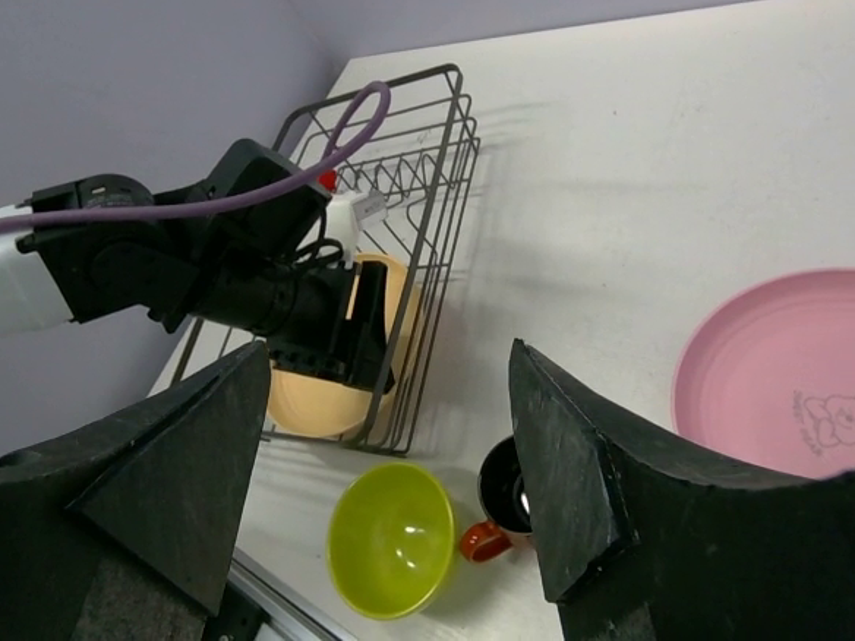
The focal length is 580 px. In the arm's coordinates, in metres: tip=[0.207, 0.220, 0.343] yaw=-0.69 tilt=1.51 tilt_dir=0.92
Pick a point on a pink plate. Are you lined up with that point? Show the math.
Pink plate: pixel (770, 370)
Where the gripper would land if it went straight down: (662, 567)
Error right in the picture ≈ 0.101 m
Error up in the picture ≈ 0.117 m
Picture right, in the arm's axes = (cos(yaw), sin(yaw)) = (cos(-0.69), sin(-0.69)) = (0.771, -0.637)
Picture up, in the arm's axes = (-sin(yaw), cos(yaw)) = (0.637, 0.771)
Move = error right × picture right + error up × picture up = 0.101 × (0.771, -0.637) + 0.117 × (0.637, 0.771) = (0.152, 0.026) m
New position = tip + move = (0.207, 0.220) + (0.152, 0.026) = (0.359, 0.246) m
Distance to move = √(0.152² + 0.026²) = 0.154 m
Lined up (within 0.02 m)? 0.154 ≥ 0.02, so no
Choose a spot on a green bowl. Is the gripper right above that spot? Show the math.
Green bowl: pixel (390, 539)
Where the gripper would land if it went straight down: (662, 567)
Error right in the picture ≈ -0.199 m
Error up in the picture ≈ 0.034 m
Picture right, in the arm's axes = (cos(yaw), sin(yaw)) = (cos(-0.69), sin(-0.69)) = (0.771, -0.637)
Picture up, in the arm's axes = (-sin(yaw), cos(yaw)) = (0.637, 0.771)
Move = error right × picture right + error up × picture up = -0.199 × (0.771, -0.637) + 0.034 × (0.637, 0.771) = (-0.132, 0.153) m
New position = tip + move = (0.207, 0.220) + (-0.132, 0.153) = (0.075, 0.373) m
Distance to move = √((-0.132)² + 0.153²) = 0.202 m
Lined up (within 0.02 m)? 0.202 ≥ 0.02, so no
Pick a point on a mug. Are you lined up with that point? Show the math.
Mug: pixel (504, 530)
Where the gripper would land if it went straight down: (662, 567)
Error right in the picture ≈ -0.086 m
Error up in the picture ≈ 0.021 m
Picture right, in the arm's axes = (cos(yaw), sin(yaw)) = (cos(-0.69), sin(-0.69)) = (0.771, -0.637)
Picture up, in the arm's axes = (-sin(yaw), cos(yaw)) = (0.637, 0.771)
Move = error right × picture right + error up × picture up = -0.086 × (0.771, -0.637) + 0.021 × (0.637, 0.771) = (-0.053, 0.071) m
New position = tip + move = (0.207, 0.220) + (-0.053, 0.071) = (0.154, 0.291) m
Distance to move = √((-0.053)² + 0.071²) = 0.089 m
Lined up (within 0.02 m)? 0.089 ≥ 0.02, so no
